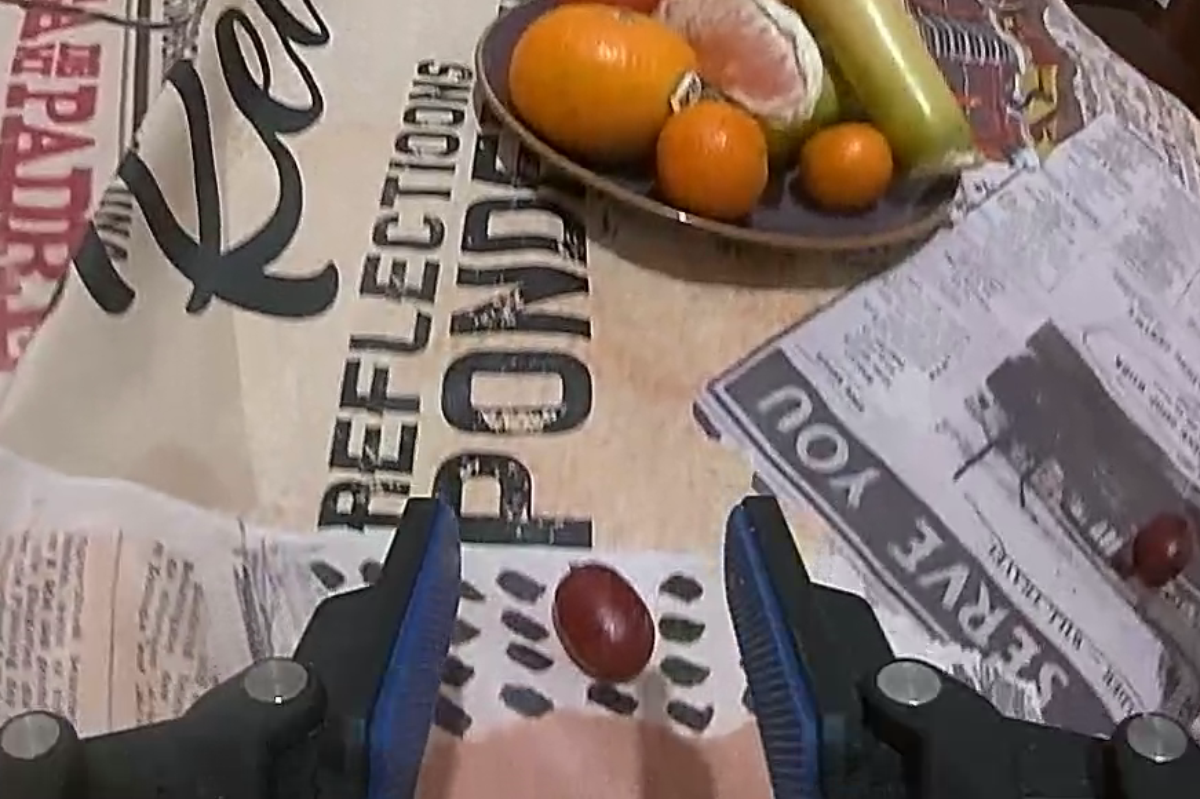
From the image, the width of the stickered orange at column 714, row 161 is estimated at 4 cm.
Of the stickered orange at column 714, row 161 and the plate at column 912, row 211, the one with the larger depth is the plate.
